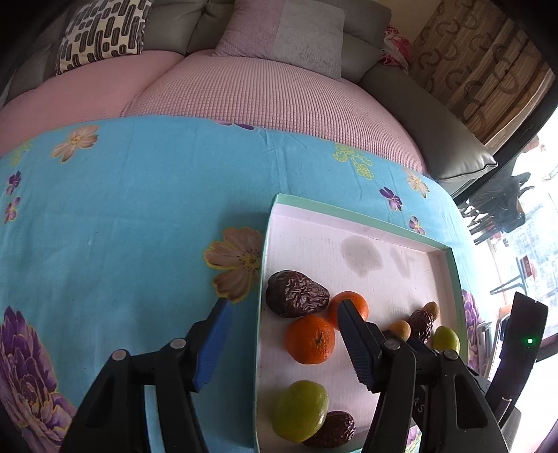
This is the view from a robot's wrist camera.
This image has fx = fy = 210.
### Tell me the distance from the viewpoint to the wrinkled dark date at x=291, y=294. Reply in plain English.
Measured from the camera, the wrinkled dark date at x=291, y=294 is 15.3 centimeters away.

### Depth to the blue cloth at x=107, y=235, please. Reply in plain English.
The estimated depth of the blue cloth at x=107, y=235 from the camera is 15.0 centimeters.

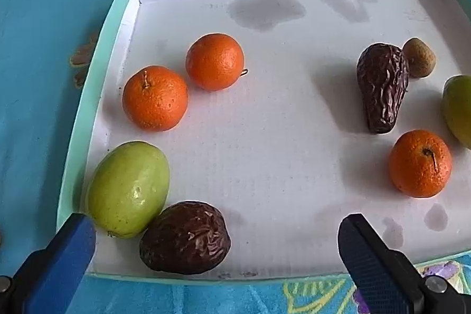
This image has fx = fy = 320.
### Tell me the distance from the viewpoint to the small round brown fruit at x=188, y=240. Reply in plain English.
Measured from the camera, the small round brown fruit at x=188, y=240 is 13.4 centimeters away.

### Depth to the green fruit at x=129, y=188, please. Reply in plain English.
The estimated depth of the green fruit at x=129, y=188 from the camera is 14.5 centimeters.

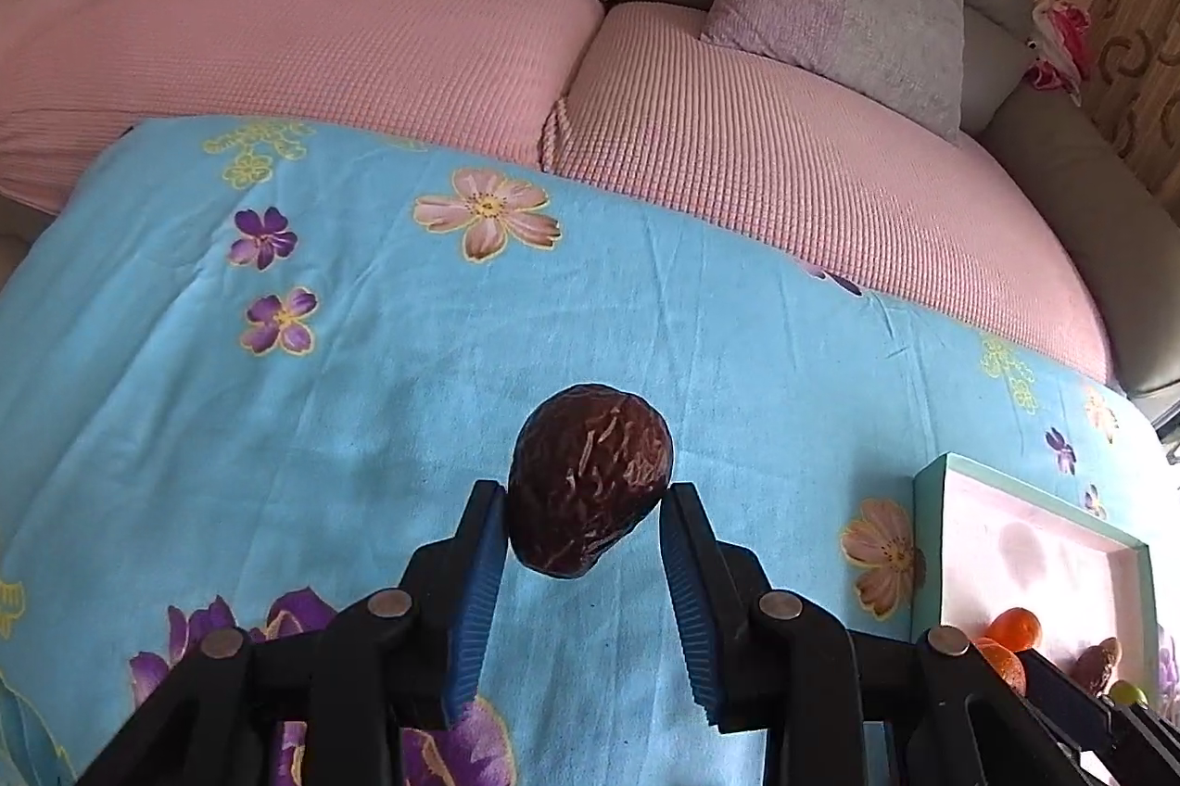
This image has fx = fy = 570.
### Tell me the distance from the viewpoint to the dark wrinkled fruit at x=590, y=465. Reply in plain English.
Measured from the camera, the dark wrinkled fruit at x=590, y=465 is 11.1 centimeters away.

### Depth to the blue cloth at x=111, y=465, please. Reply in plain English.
The estimated depth of the blue cloth at x=111, y=465 from the camera is 18.7 centimeters.

